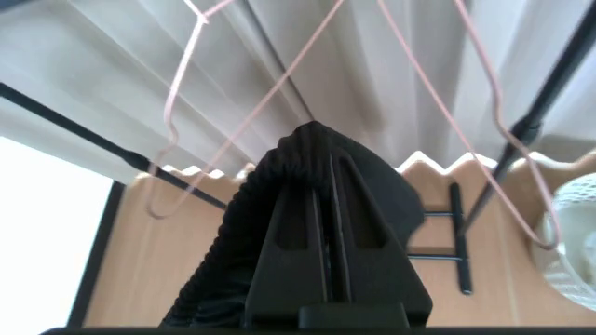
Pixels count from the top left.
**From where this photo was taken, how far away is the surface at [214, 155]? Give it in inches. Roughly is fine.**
53 inches.

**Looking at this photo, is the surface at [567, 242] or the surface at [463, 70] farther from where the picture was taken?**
The surface at [567, 242].

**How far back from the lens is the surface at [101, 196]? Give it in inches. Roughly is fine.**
69 inches.

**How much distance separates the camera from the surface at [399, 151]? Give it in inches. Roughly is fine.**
45 inches.

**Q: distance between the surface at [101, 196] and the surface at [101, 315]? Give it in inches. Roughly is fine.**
26 inches.

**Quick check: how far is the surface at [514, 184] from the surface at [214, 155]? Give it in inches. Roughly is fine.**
48 inches.

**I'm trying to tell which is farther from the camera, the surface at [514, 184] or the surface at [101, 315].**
The surface at [101, 315].

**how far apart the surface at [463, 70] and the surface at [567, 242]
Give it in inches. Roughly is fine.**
30 inches.

